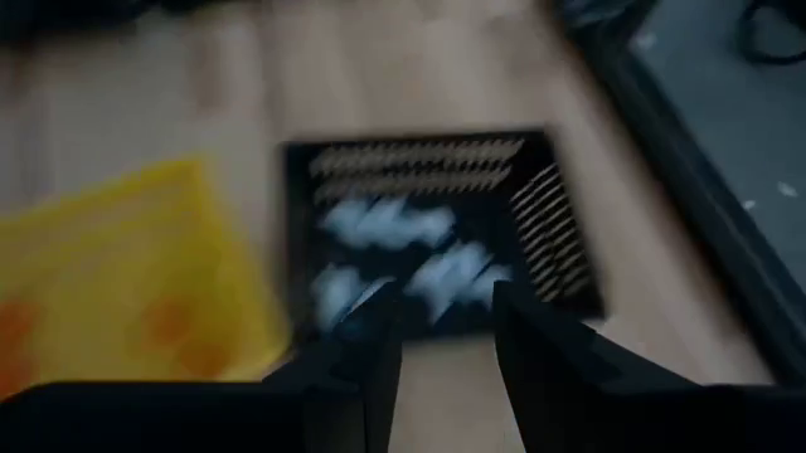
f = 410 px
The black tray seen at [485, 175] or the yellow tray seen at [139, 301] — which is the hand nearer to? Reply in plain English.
The jaws are nearer to one of the black tray seen at [485, 175] and the yellow tray seen at [139, 301], namely the black tray.

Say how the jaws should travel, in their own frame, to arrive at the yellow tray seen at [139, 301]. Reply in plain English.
The TCP reaches the yellow tray seen at [139, 301] after a tool-frame translation of 15.6 cm to the left, 6.0 cm down and 9.8 cm forward.

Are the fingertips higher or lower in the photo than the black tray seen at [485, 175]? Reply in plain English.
The fingertips are lower in the photo.

